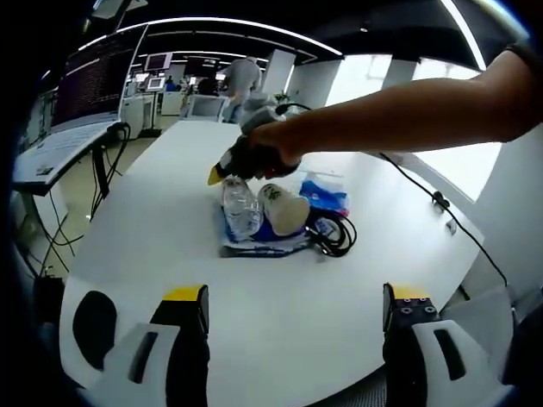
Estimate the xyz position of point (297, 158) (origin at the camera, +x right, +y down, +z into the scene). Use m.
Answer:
(0.038, -0.066, 0.259)

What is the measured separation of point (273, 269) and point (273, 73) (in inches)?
231.84

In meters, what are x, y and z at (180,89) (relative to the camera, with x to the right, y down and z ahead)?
(-2.645, -3.196, 3.932)

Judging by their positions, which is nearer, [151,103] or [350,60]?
[151,103]

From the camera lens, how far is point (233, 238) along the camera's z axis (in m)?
0.276

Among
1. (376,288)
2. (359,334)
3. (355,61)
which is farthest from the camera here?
(355,61)

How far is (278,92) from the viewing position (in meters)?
4.901

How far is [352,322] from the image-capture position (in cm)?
19.7

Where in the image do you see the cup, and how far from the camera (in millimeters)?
(284, 209), 279 millimeters

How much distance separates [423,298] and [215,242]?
0.272m

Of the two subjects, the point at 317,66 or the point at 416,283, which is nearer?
the point at 416,283

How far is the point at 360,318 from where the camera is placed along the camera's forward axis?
0.663 ft

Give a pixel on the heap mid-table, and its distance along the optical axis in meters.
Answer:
[169,239], 0.254 meters

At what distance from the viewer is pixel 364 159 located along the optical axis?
1080 mm

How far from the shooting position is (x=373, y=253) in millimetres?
332

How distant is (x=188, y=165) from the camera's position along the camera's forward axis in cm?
46.4

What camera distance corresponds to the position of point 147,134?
2.716 metres

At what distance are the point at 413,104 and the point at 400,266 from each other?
0.329 m

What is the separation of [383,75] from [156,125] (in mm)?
4733
